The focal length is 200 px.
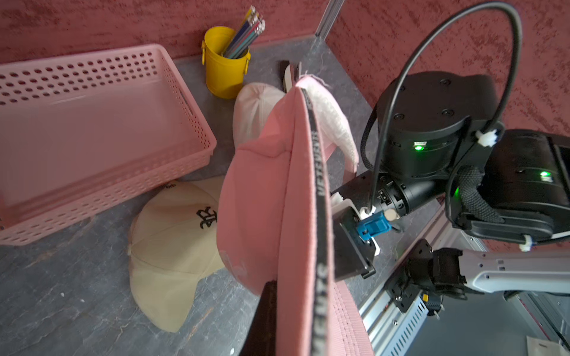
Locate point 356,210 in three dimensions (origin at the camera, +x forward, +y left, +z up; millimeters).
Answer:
(198, -73, -32)

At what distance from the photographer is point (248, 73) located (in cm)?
58.4

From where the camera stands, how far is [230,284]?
386mm

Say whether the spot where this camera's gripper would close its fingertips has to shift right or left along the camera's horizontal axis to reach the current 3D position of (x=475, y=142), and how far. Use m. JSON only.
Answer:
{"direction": "right", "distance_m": 0.145}

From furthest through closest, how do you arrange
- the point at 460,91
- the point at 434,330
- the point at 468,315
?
the point at 468,315, the point at 434,330, the point at 460,91

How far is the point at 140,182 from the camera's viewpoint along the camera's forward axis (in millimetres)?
345

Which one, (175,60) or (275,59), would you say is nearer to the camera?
(175,60)

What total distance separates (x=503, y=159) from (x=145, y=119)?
1.869ft

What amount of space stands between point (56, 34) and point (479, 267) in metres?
0.870

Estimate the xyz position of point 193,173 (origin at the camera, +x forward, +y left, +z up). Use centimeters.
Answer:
(43.5, 19.4, 0.7)

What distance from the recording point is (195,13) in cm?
47.9

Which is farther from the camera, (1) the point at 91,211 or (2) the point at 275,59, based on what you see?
(2) the point at 275,59

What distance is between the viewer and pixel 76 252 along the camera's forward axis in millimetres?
331

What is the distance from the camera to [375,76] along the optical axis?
0.708 metres

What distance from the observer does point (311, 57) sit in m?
0.701

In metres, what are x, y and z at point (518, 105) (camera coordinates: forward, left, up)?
(0.476, -0.561, 0.159)

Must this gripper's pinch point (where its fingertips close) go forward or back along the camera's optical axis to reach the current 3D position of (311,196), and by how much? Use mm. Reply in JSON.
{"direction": "back", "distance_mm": 34}

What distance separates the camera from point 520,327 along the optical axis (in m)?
0.578

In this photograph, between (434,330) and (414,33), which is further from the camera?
(414,33)

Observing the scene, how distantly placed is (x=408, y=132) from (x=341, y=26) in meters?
0.765

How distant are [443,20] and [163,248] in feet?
2.595

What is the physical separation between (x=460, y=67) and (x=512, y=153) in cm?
50.2

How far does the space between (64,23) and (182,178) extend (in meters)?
0.329

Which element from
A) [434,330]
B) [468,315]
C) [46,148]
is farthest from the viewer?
[468,315]

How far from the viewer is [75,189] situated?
1.170 ft

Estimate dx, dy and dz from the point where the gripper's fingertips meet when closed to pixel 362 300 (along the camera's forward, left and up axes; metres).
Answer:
(0.366, -0.185, -0.218)

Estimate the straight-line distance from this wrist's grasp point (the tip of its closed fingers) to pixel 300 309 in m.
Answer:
0.051
